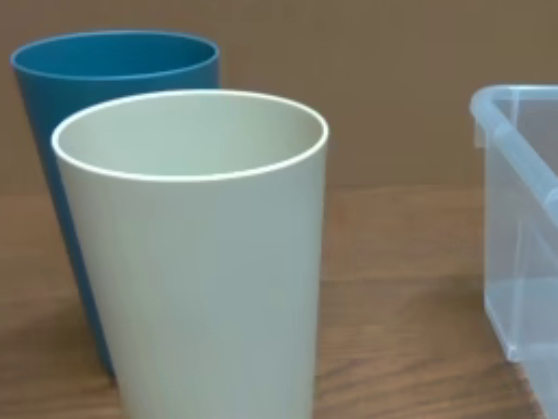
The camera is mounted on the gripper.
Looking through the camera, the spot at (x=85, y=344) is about 43.2 centimetres away.
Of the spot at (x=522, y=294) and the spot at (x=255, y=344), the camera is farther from the spot at (x=522, y=294).
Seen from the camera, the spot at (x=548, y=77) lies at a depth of 57.7 centimetres.
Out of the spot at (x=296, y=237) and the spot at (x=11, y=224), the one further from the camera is the spot at (x=11, y=224).
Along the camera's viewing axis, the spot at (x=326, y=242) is 53.3 centimetres out.
